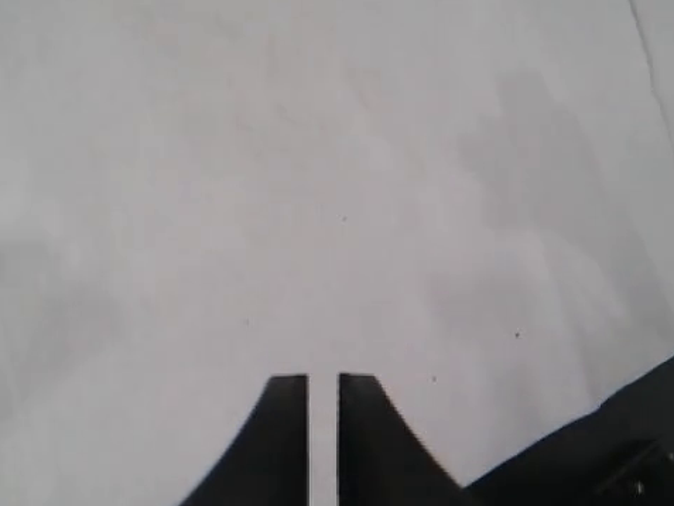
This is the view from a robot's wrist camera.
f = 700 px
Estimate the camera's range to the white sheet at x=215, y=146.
Estimated at 33.5 centimeters.
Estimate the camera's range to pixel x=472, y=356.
Estimated at 43.2 centimeters.
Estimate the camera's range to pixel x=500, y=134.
Estimated at 54.0 centimeters.
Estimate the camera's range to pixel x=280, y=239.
Estimated at 34.7 centimeters.
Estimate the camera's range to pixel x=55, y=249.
Estimated at 26.5 centimeters.
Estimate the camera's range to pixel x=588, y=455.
Estimated at 49.5 centimeters.
